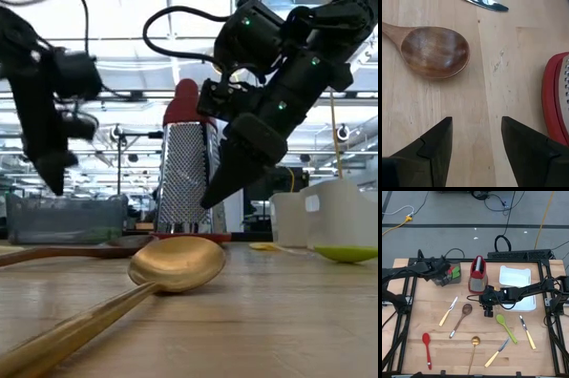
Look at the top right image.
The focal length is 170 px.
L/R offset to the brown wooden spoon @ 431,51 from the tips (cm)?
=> 3.9 cm to the left.
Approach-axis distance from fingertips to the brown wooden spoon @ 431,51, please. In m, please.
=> Around 0.072 m.
